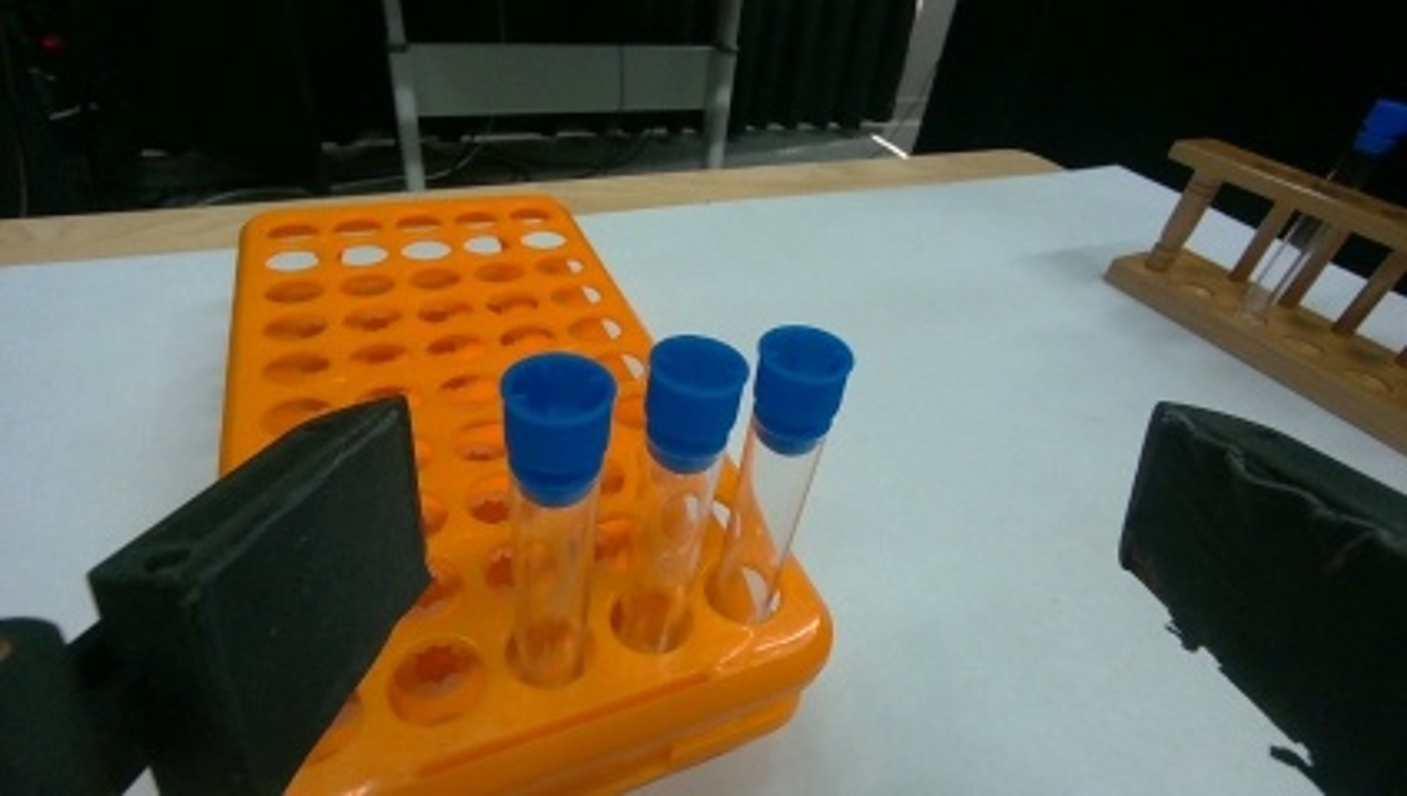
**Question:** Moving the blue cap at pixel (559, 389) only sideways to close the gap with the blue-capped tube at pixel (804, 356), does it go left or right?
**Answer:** right

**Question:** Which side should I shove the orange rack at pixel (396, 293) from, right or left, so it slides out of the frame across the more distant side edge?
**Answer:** left

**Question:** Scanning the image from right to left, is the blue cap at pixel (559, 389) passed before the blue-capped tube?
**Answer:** no

